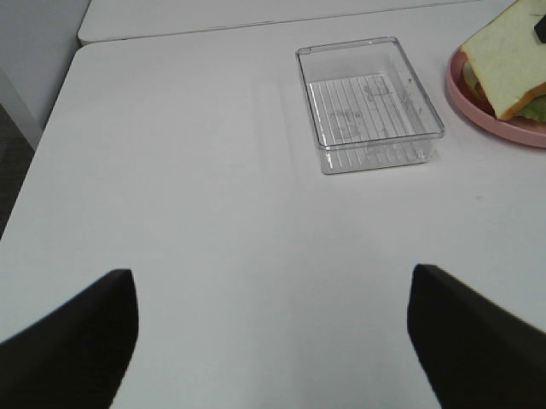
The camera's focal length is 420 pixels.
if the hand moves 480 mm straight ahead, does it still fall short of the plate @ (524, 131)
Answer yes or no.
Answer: no
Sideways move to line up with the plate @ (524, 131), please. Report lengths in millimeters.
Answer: 281 mm to the right
